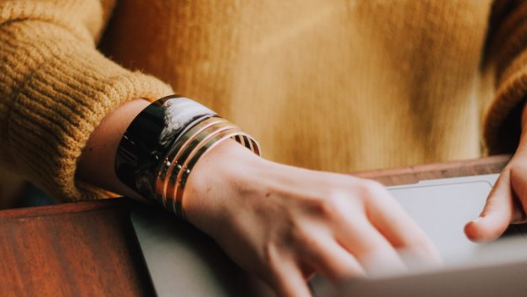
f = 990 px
Input: Depth-wise, the gold bangle bracelet @ (191, 157) or the spot at pixel (513, 107): which comes first? Answer in a sentence.
Output: Pretty sure it's the gold bangle bracelet @ (191, 157).
Input: How far from the camera would you say the stacked bangle @ (170, 148) is? Tell me briefly.
Output: 20.3 inches or so.
Input: What is the depth value of the spot at pixel (336, 247)? Tell me briefly.
Output: Around 18.6 inches.
Input: For the spot at pixel (440, 91) and the spot at pixel (283, 207), how much farther from the camera is the first? Tell me briefly.
Output: Roughly 10.6 inches farther from the camera.
Input: What distance is there between the spot at pixel (283, 207) and the spot at pixel (336, 247)? Tell me briefly.
Output: Roughly 1.4 inches.
Input: If I drew a straight line from the spot at pixel (513, 107) to the stacked bangle @ (170, 148), how long would it be? Tell me briefly.
Output: 9.6 inches
